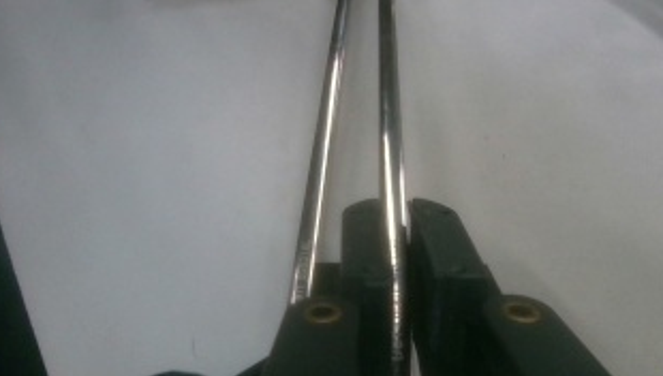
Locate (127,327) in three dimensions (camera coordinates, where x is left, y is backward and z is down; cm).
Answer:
(5.7, -13.1, 3.9)

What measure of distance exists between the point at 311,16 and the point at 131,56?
7.0 centimetres

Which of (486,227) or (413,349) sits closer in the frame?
(413,349)

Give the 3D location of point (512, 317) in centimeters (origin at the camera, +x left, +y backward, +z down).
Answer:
(-2.7, -6.6, 1.9)

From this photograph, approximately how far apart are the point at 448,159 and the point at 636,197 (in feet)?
0.18

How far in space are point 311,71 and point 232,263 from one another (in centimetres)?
7.4

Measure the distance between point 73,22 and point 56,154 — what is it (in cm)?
6.4

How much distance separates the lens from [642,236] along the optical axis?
0.409ft

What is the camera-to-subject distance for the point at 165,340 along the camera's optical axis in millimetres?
127

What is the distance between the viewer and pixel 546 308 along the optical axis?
68 mm

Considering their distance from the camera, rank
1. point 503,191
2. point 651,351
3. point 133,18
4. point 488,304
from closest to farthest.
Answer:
1. point 488,304
2. point 651,351
3. point 503,191
4. point 133,18

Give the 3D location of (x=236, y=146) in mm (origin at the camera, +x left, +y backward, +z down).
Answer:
(31, -156, -14)

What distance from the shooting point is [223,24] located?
0.18m

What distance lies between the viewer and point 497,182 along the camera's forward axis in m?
0.14

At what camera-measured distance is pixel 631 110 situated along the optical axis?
0.474 ft

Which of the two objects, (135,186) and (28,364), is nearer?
(135,186)

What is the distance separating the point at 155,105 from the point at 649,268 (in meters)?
0.16

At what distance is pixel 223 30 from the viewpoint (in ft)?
0.60

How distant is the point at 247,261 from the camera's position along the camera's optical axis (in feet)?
0.45

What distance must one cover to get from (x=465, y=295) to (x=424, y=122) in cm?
8.8

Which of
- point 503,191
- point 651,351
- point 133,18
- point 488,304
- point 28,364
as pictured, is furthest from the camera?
point 28,364

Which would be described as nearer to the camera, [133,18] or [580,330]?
[580,330]

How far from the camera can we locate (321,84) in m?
0.16
